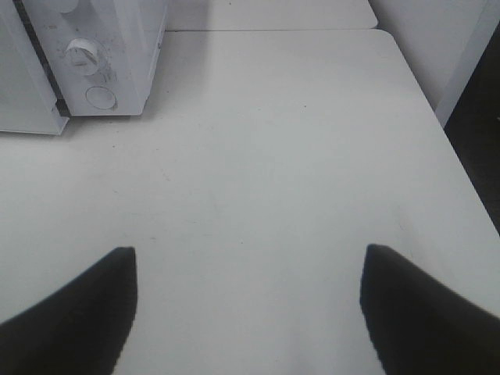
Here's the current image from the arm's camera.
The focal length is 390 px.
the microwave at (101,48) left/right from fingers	left by 15.9 cm
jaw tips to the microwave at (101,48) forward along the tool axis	36.4 cm
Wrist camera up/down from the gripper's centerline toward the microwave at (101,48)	up
